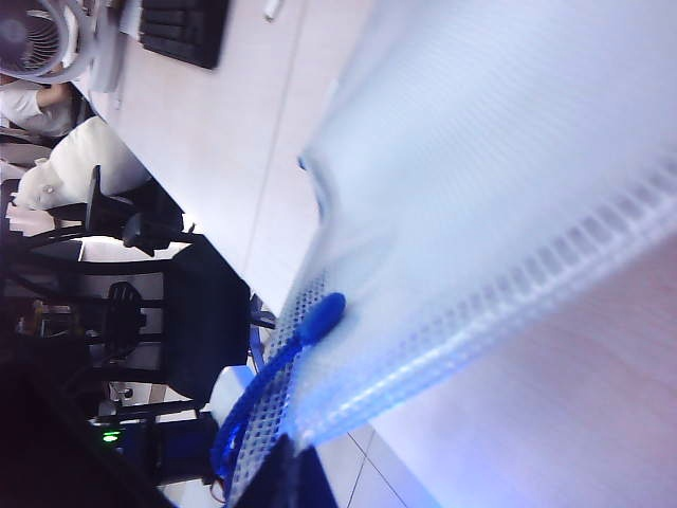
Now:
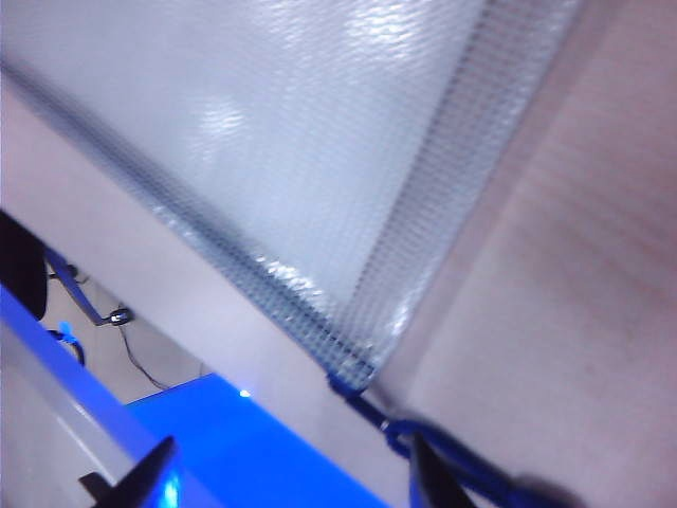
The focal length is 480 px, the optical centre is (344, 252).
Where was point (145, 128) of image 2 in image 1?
[506, 358]
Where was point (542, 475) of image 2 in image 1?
out of view
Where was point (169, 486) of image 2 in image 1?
on the gripper
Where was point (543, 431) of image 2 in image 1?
out of view
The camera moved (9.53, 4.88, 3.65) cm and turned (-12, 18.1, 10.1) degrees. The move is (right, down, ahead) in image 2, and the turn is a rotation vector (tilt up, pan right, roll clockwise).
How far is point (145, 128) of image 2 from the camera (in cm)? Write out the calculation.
Same point in image 1: (506, 358)
Lens distortion: small
Without the rotation = (506, 358) rotated by (12, -18.1, -10.1) degrees = (354, 238)
Parallax in x = 354 - 145 = 209 px
Pixels from centre = 354 - 344 = 10 px
Depth = (focal length × move right - pixels from centre × move ahead) / parallax = (480 × 9.53 - 10 × 3.65) / 209 = (4574.4 - 36.5) / 209 = 4537.9 / 209 = 21.7 cm
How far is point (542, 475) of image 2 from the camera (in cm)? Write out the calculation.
Same point in image 1: out of view, so can't triangulate
Depth ≈ 14.1 cm
